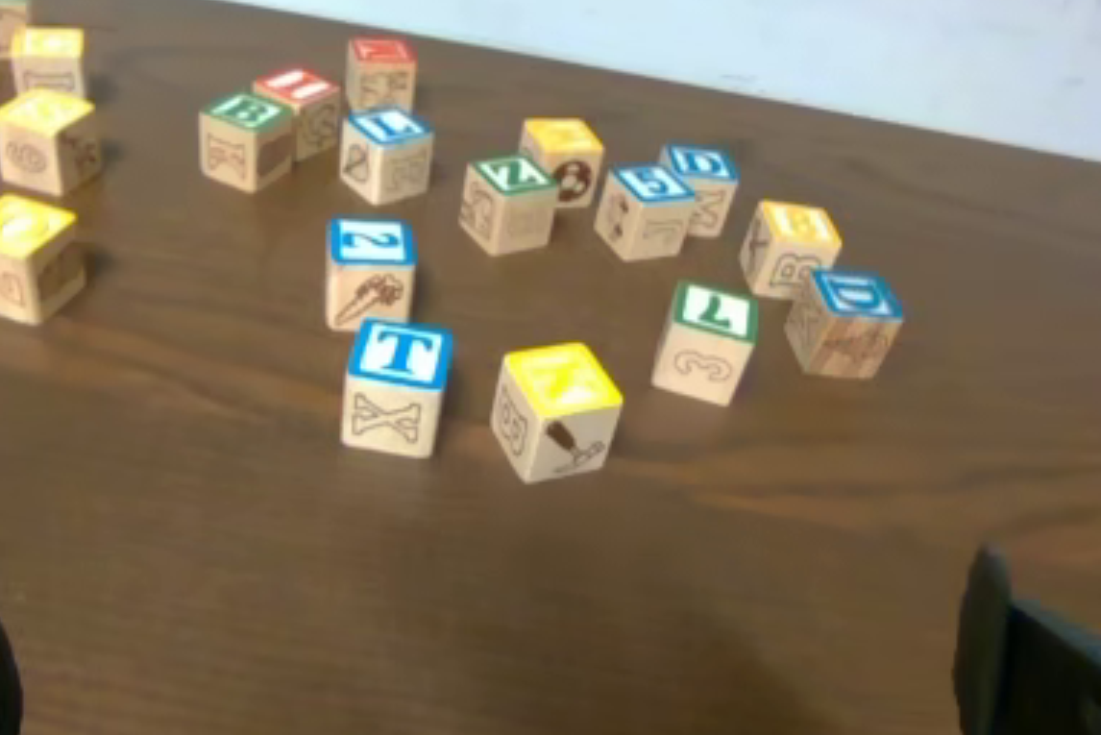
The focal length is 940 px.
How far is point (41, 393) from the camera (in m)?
0.30
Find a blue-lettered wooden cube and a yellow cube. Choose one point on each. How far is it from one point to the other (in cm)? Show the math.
Blue-lettered wooden cube: at (393, 370), depth ≈ 28.2 cm
Yellow cube: at (15, 255), depth ≈ 30.4 cm
Gap in the image plane ≈ 13.1 cm
Depth gap = 30.4 − 28.2 = 2.2 cm
Total distance = √(gap in the image plane² + depth gap²) = √(13.1² + 2.2²) = 13.3 cm
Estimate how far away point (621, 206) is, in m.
0.40
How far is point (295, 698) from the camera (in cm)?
23.1
